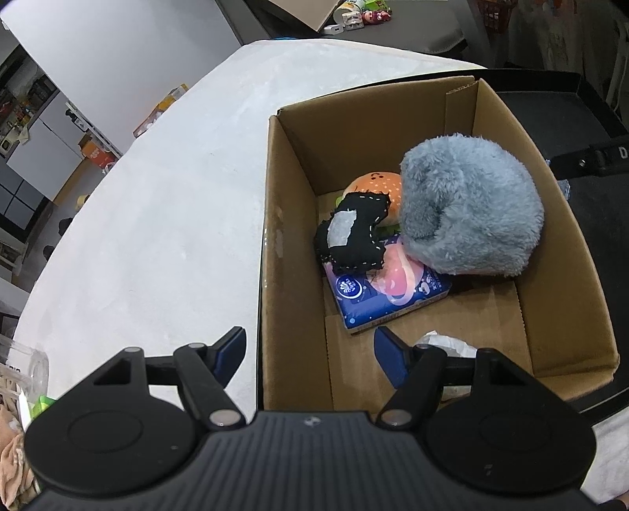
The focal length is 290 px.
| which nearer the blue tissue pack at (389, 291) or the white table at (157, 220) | the blue tissue pack |
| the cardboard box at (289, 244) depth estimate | 15.5 centimetres |
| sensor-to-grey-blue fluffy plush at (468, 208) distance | 11.6 centimetres |
